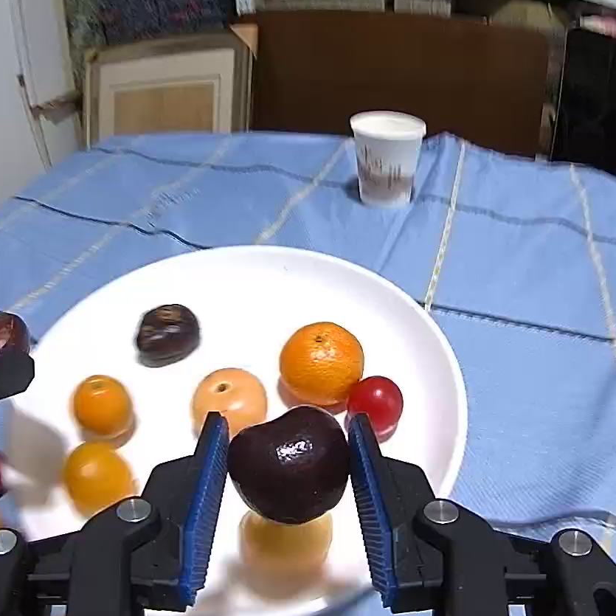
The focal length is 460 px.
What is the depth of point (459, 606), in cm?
5.1
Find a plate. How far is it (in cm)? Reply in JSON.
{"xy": [251, 299], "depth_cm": 31.9}
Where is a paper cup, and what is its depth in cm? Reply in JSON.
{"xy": [386, 136], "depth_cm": 38.8}
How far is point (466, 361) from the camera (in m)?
0.285
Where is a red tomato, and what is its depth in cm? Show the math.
Pixel: (374, 395)
Edges: (353, 385), (398, 419)
Size in the image = √((398 - 353)² + (419 - 385)²) = 56 px
True size ≈ 2.9 cm
Distance = focal length · true size / size in the image = 460 · 2.9 / 56 = 23.8 cm
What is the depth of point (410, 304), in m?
0.274
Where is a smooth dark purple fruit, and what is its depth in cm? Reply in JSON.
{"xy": [292, 462], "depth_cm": 10.8}
